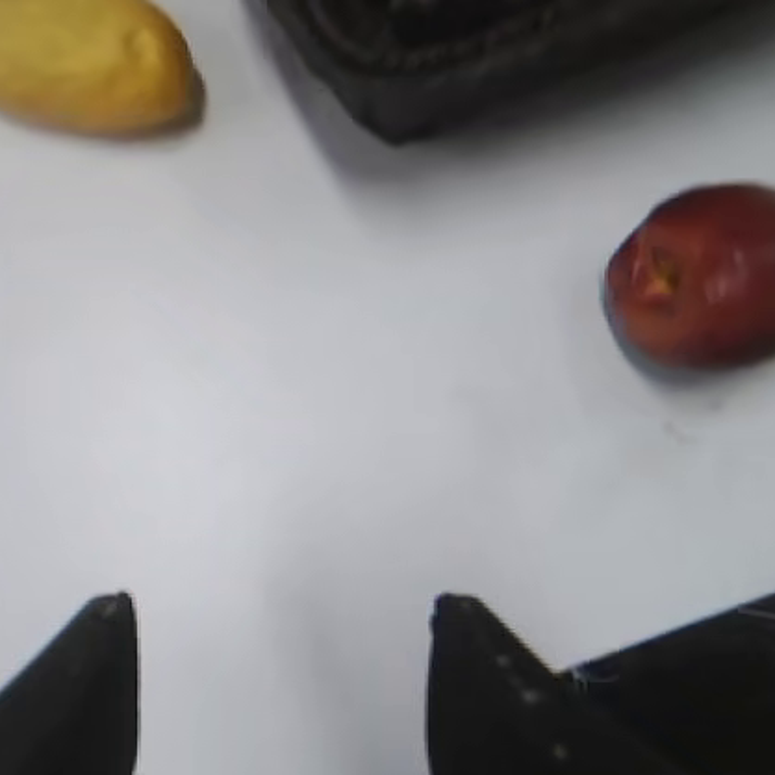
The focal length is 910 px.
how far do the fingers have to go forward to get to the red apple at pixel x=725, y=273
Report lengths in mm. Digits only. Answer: 232
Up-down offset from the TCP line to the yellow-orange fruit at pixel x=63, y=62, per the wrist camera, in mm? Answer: 73 up
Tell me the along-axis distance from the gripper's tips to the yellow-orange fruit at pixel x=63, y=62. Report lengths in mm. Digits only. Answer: 314
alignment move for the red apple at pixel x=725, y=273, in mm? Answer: 165 to the right, 0 up
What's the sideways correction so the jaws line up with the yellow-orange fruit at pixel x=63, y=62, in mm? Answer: 89 to the left
